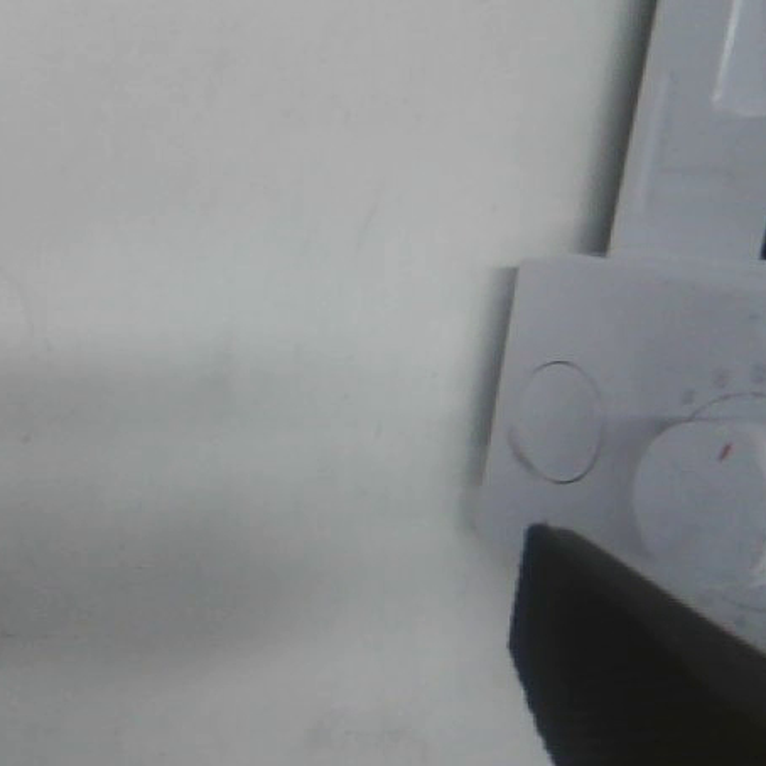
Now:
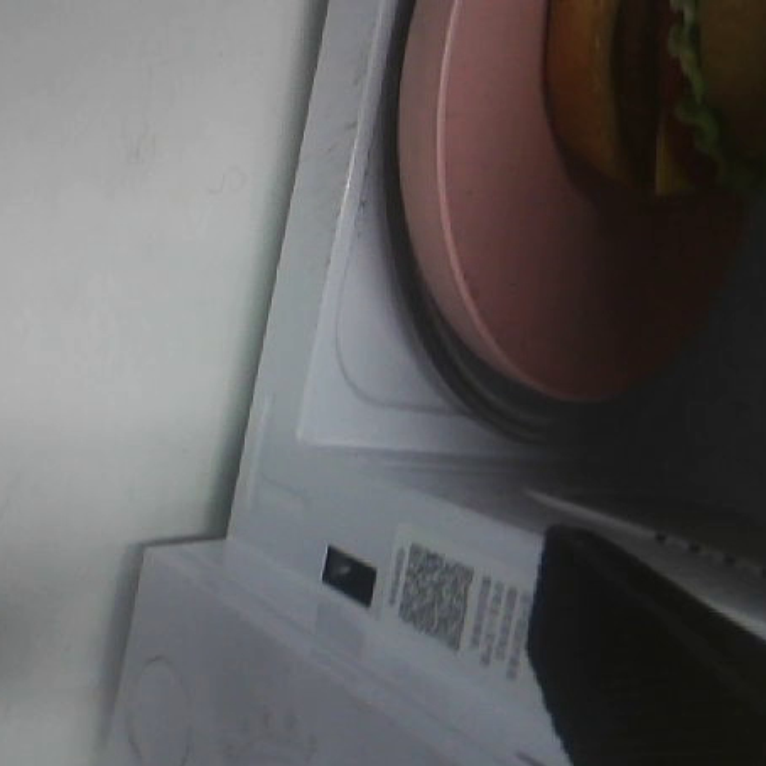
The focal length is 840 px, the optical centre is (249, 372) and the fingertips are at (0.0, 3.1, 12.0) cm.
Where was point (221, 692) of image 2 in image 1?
[647, 372]
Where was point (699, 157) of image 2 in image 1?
out of view
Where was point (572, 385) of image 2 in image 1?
out of view
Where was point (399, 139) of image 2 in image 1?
out of view
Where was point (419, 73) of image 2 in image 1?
out of view
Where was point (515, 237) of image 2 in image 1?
out of view
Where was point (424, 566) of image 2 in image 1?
out of view
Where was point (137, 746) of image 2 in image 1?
[526, 458]
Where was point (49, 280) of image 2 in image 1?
out of view
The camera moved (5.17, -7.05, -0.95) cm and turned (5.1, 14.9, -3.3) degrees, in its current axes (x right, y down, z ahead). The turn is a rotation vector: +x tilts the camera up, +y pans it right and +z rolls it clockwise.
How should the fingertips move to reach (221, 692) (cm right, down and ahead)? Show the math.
Same point in image 1: (647, 372)
Lens distortion: small
Without the rotation = (647, 372) rotated by (-5.1, -14.9, 3.3) degrees = (403, 459)
Disparity in y = 459 - 692 = -233 px
Pixels from centre = 459 - 372 = 87 px
Depth = (focal length × move down - pixels from centre × move ahead) / disparity = (840 × (-7.05) - 87 × (-0.95)) / (-233) = (-5922 - (-82.65)) / (-233) = -5839.35 / (-233) = 25.1 cm
Right of the camera = (x - centre x) × depth / focal length = (221 - 249) × 25.1 / 840 = -0.8 cm
Down from the camera = (y - centre y) × depth / focal length = (692 - 372) × 25.1 / 840 = 9.6 cm
Offset = (right, down, depth) - fingertips = (-0.8, 9.6, 25.1) - (0.0, 3.1, 12.0) = (-0.8, 6.5, 13.1) cm
Would closing now pinch that exact spot? no
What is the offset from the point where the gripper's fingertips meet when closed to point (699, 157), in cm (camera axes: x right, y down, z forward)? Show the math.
Same point in image 1: out of view, so can't triangulate
Depth by eye ≈ 28.8 cm
Right of the camera ≈ 15.2 cm
Down from the camera ≈ -7.3 cm
Offset = (right, down, depth) - fingertips = (15.2, -7.3, 28.8) - (0.0, 3.1, 12.0) = (15.2, -10.4, 16.8) cm
Would closing now pinch that exact spot? no
